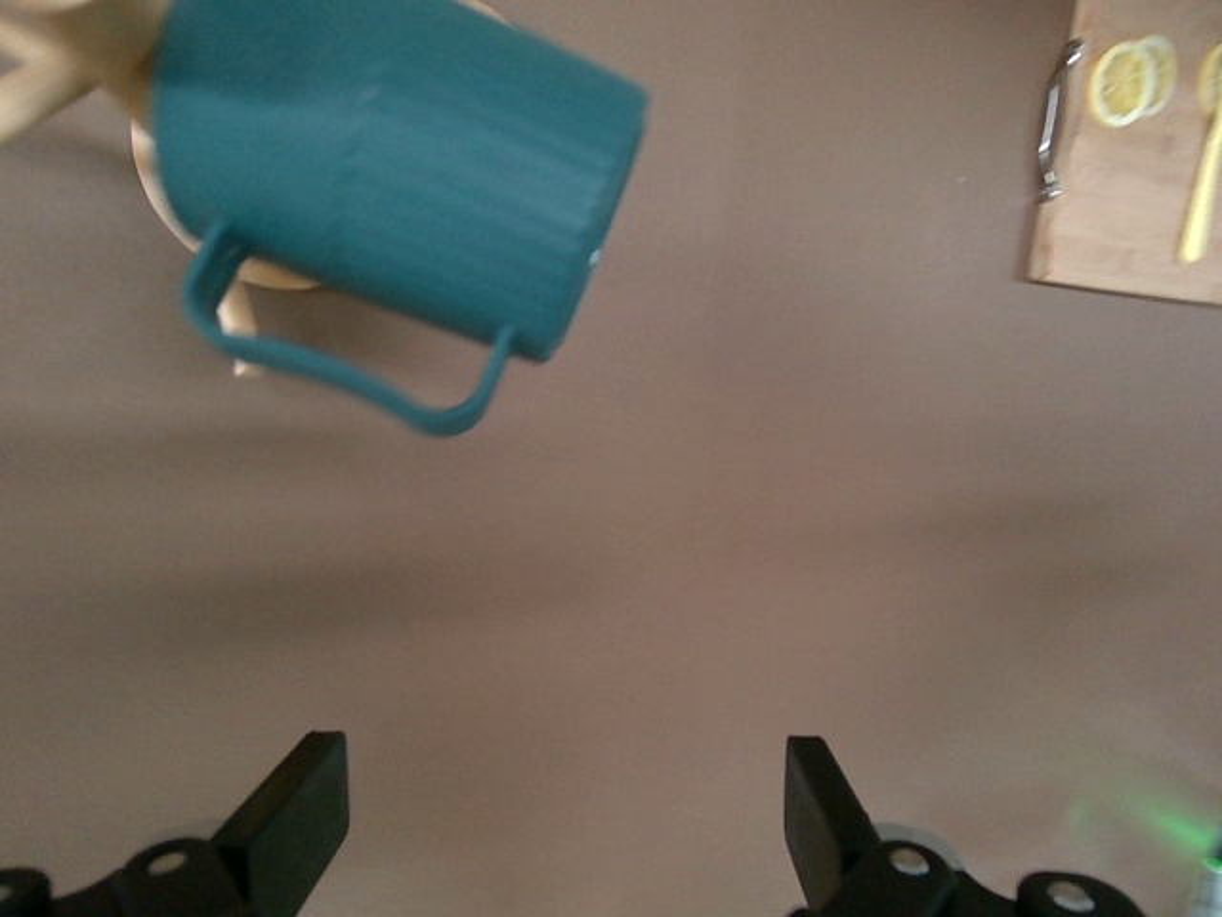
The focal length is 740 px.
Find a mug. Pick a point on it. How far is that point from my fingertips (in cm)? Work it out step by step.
Where the fingertips would meet: pixel (570, 746), depth ≈ 16.4 cm
Mug: pixel (413, 153), depth ≈ 16.0 cm
Forward = object depth − fingertip depth = 16.0 − 16.4 = -0.4 cm
Right of the fingertips ≈ -3.4 cm
Down from the fingertips ≈ -13.0 cm
Distance = √(forward² + right² + down²) = √((-0.4)² + (-3.4)² + (-13.0)²) = 13.4 cm
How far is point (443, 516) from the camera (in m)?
0.46
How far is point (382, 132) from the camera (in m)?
0.16
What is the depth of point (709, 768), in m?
0.58
